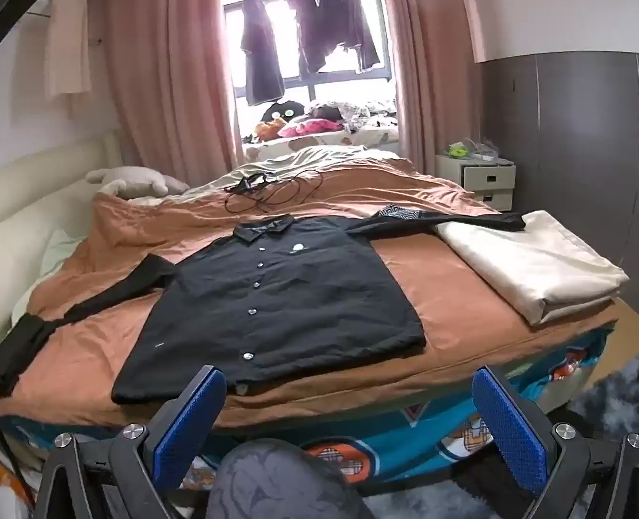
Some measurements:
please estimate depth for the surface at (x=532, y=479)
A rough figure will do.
Close to 2 inches.

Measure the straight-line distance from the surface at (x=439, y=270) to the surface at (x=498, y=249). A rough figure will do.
About 5 inches, straight-line.

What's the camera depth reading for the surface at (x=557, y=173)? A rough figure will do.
About 47 inches.

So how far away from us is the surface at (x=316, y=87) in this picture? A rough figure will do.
I'd estimate 99 inches.

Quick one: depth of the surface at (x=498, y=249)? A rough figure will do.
The depth is 19 inches.

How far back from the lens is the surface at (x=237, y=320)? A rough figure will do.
The camera is 18 inches from the surface at (x=237, y=320).

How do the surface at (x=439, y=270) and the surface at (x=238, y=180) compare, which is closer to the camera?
The surface at (x=439, y=270) is the nearer one.

